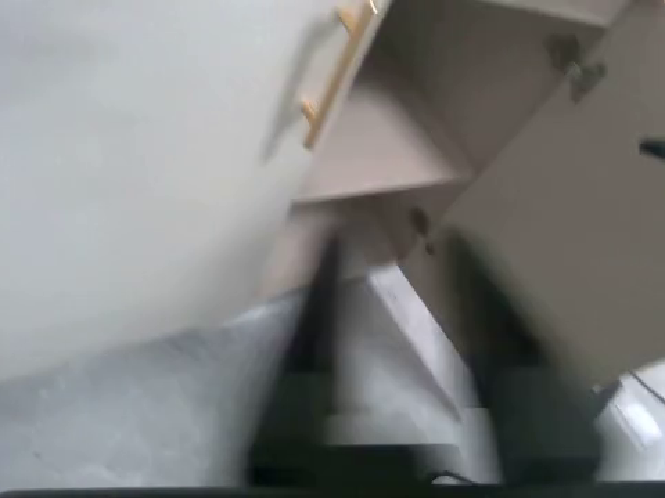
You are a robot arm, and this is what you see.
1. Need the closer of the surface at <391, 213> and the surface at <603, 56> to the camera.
The surface at <603, 56> is nearer.
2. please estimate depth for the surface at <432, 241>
Around 924 mm.
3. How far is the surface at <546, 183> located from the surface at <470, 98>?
Roughly 211 mm.
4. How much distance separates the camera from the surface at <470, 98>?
789 mm, roughly.
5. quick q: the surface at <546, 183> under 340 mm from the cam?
no
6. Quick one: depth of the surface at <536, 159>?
Estimated at 699 mm.
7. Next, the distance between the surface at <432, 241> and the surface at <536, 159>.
Looks like 283 mm.
